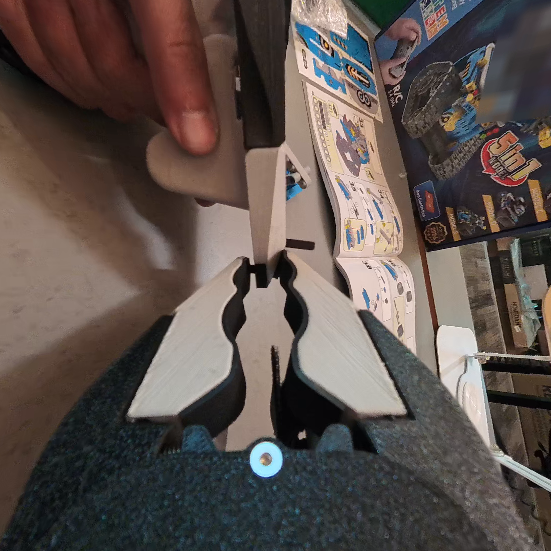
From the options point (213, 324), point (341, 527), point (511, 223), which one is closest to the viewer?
point (341, 527)

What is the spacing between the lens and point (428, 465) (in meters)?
0.053

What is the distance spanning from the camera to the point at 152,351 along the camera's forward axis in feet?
0.254

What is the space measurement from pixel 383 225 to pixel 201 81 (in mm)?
262

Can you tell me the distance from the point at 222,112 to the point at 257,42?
0.029 metres

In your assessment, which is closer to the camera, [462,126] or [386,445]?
[386,445]

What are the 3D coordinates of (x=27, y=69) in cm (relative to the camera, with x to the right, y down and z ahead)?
(-11.3, -9.3, 12.4)

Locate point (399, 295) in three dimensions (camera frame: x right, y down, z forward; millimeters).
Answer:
(140, 24, 313)

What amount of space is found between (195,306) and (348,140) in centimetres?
29.9

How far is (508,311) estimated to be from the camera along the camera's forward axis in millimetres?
3193

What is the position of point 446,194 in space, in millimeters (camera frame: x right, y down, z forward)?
(232, -109, 382)

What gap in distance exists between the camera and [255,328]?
0.195m

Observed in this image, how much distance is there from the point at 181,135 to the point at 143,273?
8.2 centimetres

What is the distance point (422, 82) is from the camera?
37.8 cm

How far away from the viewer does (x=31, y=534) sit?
0.043 meters

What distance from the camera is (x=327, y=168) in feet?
0.900

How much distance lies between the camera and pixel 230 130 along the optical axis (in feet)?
0.364

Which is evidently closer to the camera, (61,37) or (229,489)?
(229,489)

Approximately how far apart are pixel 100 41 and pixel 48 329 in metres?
0.122

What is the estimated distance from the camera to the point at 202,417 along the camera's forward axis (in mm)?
65

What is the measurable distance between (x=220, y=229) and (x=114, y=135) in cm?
8.0

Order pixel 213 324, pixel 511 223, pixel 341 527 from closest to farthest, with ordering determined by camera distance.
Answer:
pixel 341 527, pixel 213 324, pixel 511 223

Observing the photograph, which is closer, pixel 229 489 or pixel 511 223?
pixel 229 489
